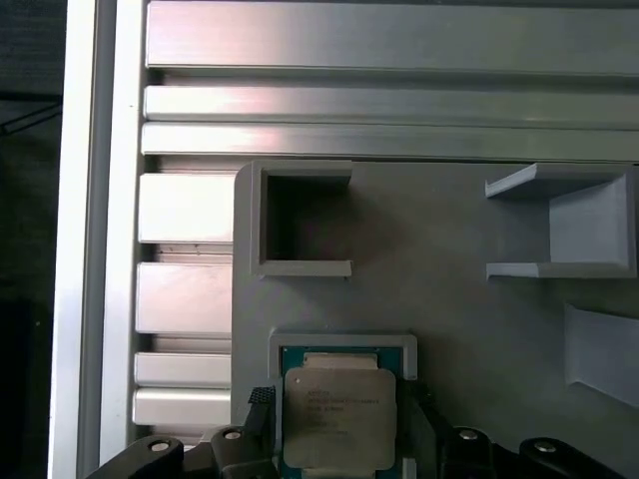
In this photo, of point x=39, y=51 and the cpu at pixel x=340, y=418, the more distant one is point x=39, y=51.
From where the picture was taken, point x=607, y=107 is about 17.7 cm away.
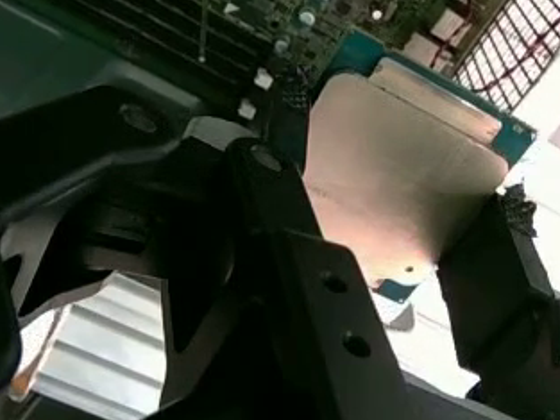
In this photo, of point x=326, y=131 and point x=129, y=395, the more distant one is point x=129, y=395.
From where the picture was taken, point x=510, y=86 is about 26.1 cm away.
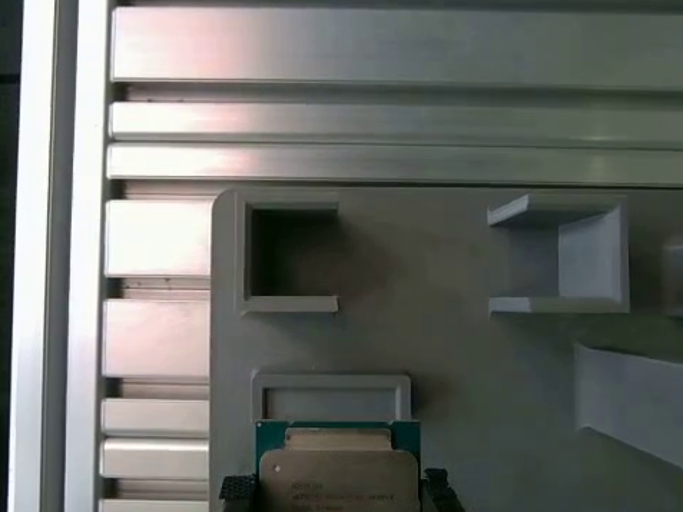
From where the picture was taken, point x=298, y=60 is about 23.2 cm away.
